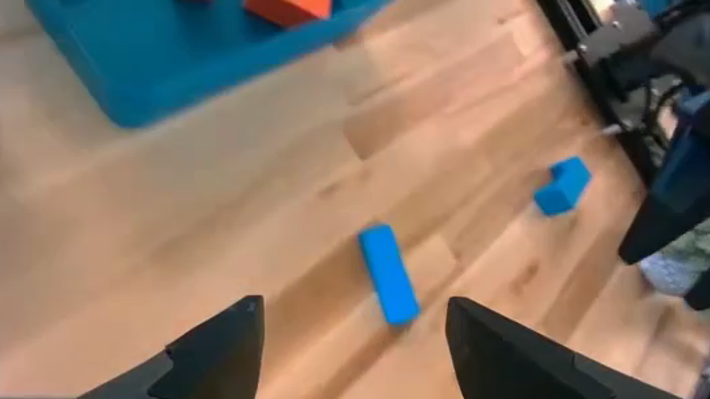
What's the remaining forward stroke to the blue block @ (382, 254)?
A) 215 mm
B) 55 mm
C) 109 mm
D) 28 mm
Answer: A
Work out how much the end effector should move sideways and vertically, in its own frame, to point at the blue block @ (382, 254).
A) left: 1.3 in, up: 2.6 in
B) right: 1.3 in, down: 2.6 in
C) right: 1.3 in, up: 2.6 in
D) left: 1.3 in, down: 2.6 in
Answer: B
